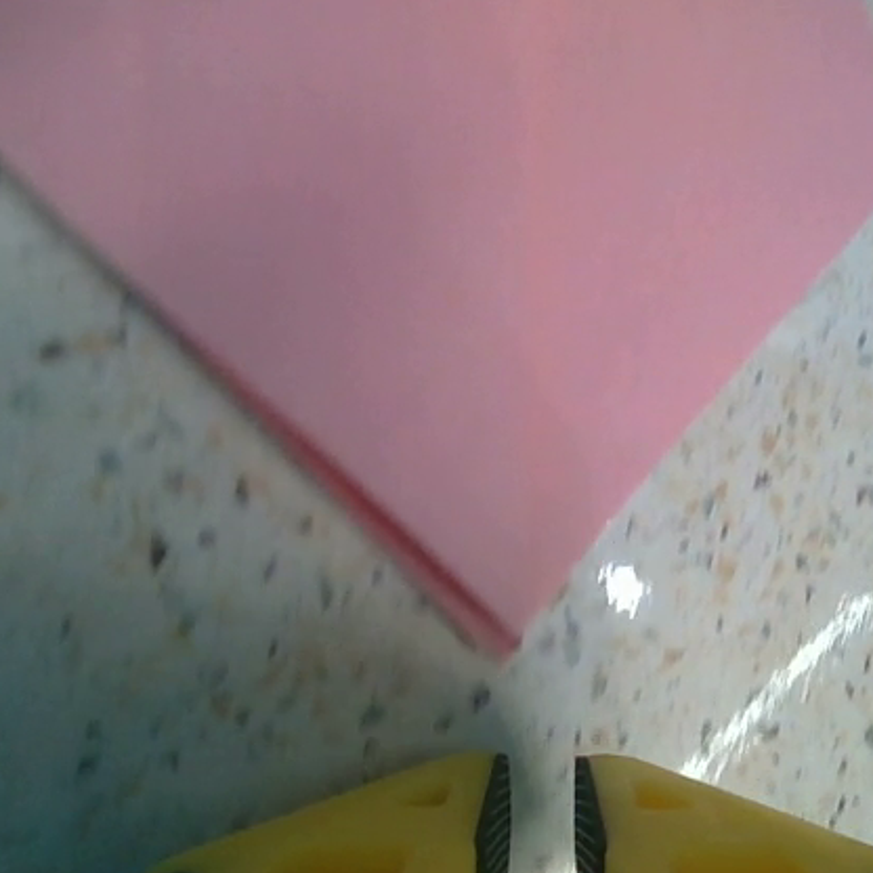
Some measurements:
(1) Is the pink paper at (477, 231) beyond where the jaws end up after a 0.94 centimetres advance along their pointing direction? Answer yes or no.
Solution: Yes
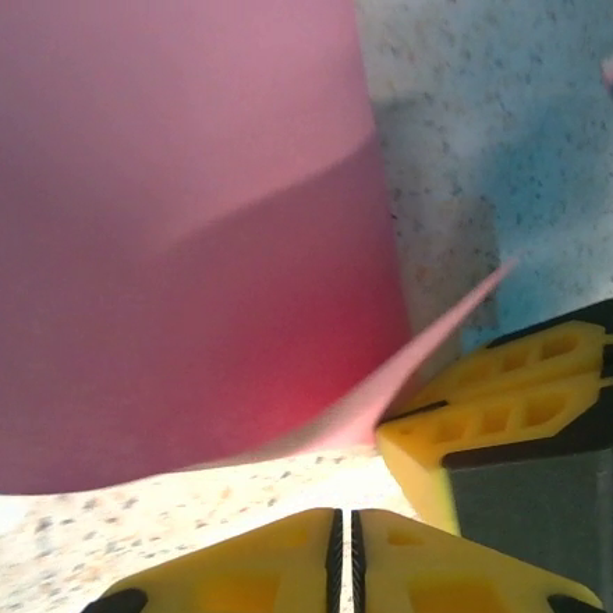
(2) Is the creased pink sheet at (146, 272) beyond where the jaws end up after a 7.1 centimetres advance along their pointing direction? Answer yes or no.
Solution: No
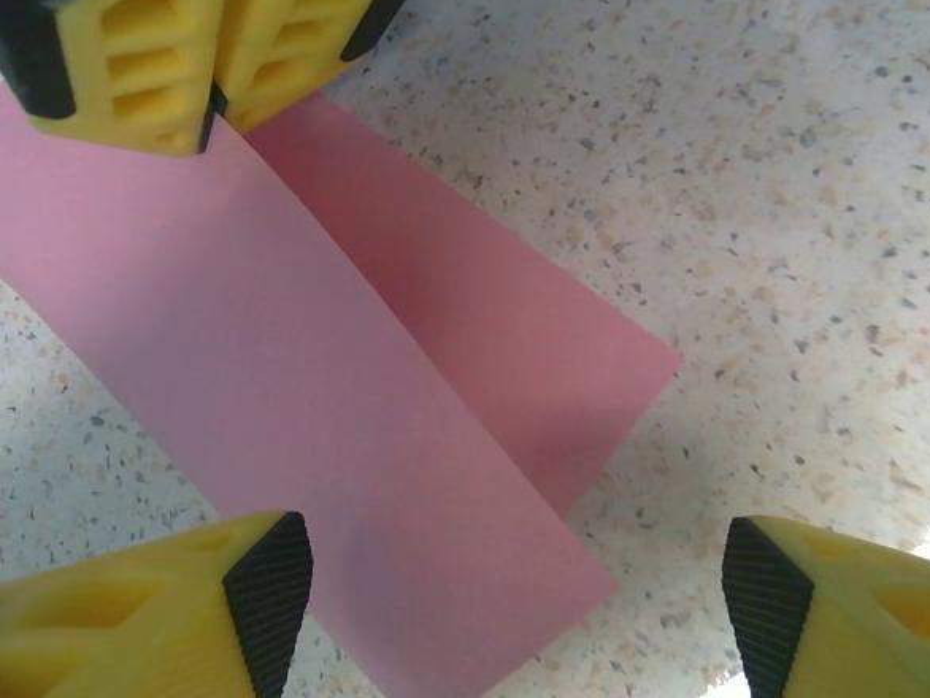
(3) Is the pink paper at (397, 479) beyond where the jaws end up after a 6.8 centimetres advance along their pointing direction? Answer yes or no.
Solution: No
